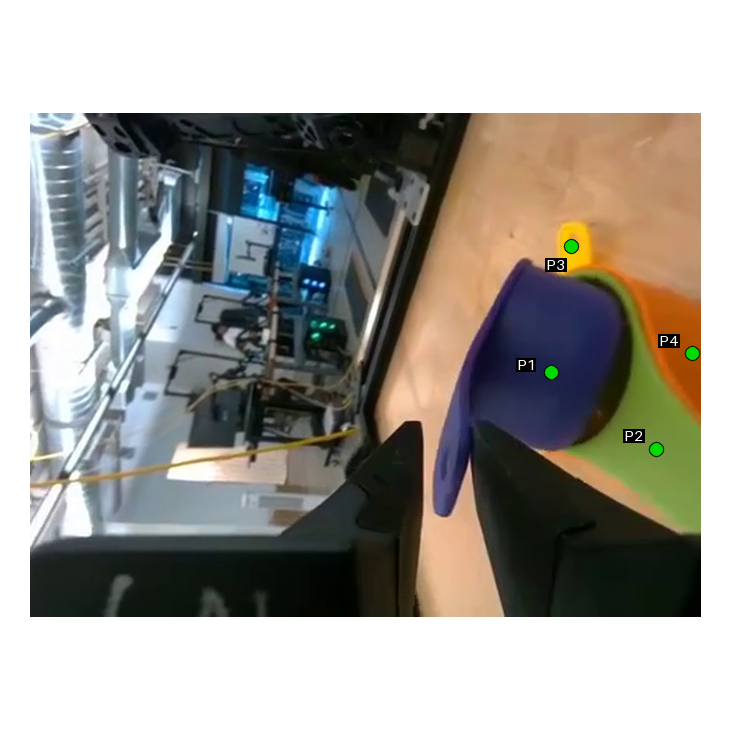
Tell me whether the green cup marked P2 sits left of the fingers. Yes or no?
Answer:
no
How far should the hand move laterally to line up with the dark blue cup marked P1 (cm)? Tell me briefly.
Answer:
Approximately 3.9 centimetres right.
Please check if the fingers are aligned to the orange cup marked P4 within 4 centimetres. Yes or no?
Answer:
no
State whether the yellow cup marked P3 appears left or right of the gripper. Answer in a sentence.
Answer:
It's right for the yellow cup marked P3.
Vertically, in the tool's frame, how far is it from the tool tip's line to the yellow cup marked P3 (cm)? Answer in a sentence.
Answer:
I'd say 3.2 centimetres up.
